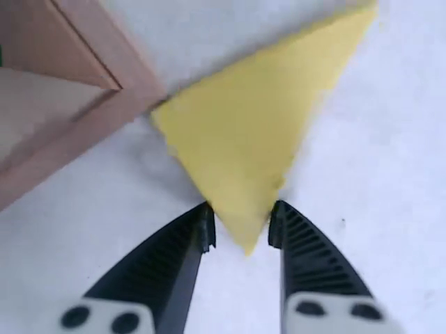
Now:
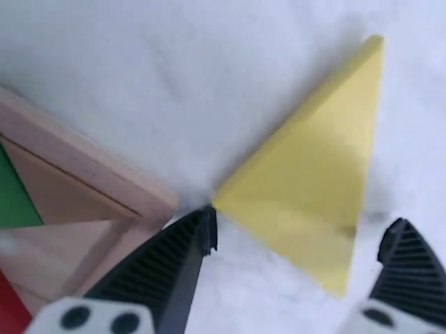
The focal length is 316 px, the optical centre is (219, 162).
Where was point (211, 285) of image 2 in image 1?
[165, 212]
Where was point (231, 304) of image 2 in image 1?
hidden
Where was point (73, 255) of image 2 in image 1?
[14, 132]
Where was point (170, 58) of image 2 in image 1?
out of view
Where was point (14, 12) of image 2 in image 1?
out of view
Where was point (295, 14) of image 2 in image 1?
out of view
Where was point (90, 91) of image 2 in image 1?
out of view
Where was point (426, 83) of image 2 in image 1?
out of view
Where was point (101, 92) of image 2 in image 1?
out of view
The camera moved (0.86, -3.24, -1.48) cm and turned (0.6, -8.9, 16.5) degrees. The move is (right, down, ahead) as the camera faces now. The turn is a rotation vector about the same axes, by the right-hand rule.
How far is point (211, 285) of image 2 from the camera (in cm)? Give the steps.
In image 1: (165, 212)
Lens distortion: small
With the camera's turn undone = (165, 212) rotated by (-0.6, 8.9, -16.5) degrees = (231, 221)
Disparity in y = 221 - 285 = -64 px
Pixels from centre = 221 - 162 = 59 px
Depth = (focal length · move down - pixels from centre · move ahead) / disparity = (316 · (-3.24) - 59 · (-1.48)) / (-64) = (-1023.84 - (-87.32)) / (-64) = -936.52 / (-64) = 14.6 cm
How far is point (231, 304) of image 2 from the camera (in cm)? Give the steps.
In image 1: hidden, so can't triangulate
Estimated depth ≈ 15.2 cm
